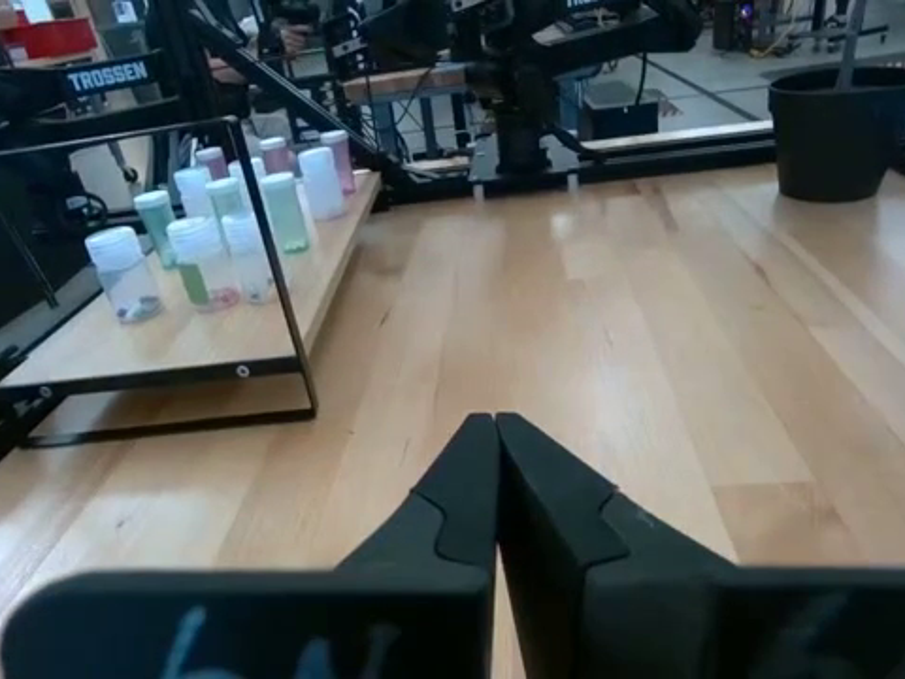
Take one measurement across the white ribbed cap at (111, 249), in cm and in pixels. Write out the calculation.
Real size ≈ 3.2 cm
Edges: (90, 258), (136, 240)
Size in the image = √((136 − 90)² + (258 − 240)²) = 49 px
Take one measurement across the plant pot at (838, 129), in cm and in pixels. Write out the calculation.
Real size ≈ 10.0 cm
Edges: (848, 91), (848, 200)
Size in the image = 200 − 91 = 109 px
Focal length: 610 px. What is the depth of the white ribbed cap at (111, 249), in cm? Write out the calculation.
Depth = focal length × real size ÷ size in the image = 610 × 3.2 ÷ 49 = 39.8 cm
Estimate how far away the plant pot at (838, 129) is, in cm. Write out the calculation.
Depth = focal length × real size ÷ size in the image = 610 × 10.0 ÷ 109 = 56.0 cm
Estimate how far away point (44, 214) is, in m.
0.784
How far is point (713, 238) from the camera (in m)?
0.521
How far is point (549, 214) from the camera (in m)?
0.634
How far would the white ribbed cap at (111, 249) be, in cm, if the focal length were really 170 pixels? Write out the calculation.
Depth = focal length × real size ÷ size in the image = 170 × 3.2 ÷ 49 = 11.1 cm
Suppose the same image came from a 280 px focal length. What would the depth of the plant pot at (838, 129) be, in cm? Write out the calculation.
Depth = focal length × real size ÷ size in the image = 280 × 10.0 ÷ 109 = 25.7 cm
